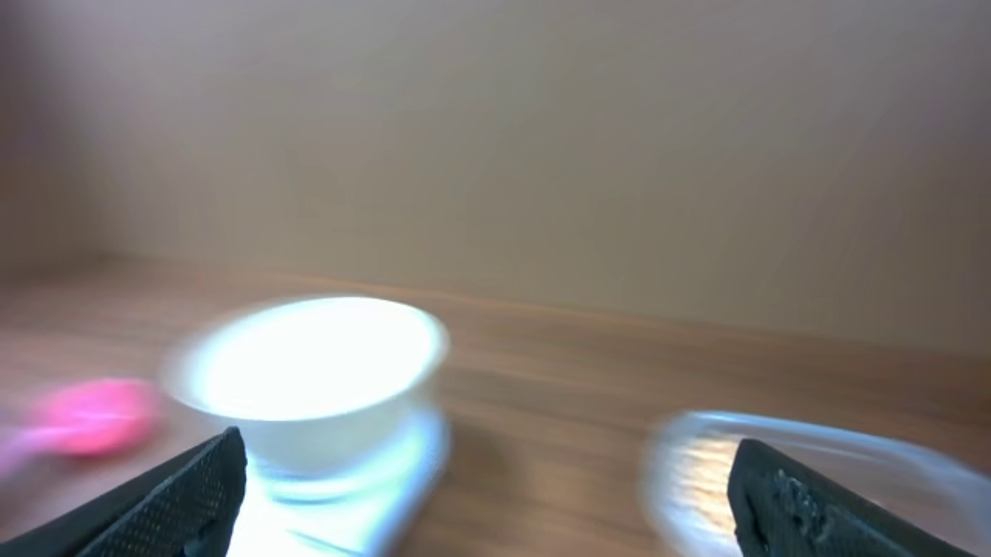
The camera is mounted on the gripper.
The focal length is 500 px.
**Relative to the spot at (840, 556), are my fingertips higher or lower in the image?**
In the image, the fingertips appear higher than the spot at (840, 556).

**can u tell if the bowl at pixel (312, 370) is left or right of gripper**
Pretty sure it's left.

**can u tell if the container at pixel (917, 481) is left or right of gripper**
Pretty sure it's right.

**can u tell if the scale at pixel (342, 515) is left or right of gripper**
Pretty sure it's left.

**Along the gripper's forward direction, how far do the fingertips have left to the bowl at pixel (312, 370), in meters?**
Approx. 0.278 meters.

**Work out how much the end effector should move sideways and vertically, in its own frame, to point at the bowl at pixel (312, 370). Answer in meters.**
It's 0.152 meters left and 0.175 meters down.

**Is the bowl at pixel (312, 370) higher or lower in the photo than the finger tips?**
In the photo, the bowl at pixel (312, 370) appears higher than the finger tips.

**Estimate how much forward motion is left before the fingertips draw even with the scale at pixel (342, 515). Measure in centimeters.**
It's 15.1 centimeters.

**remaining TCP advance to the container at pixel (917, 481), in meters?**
0.137 meters more.

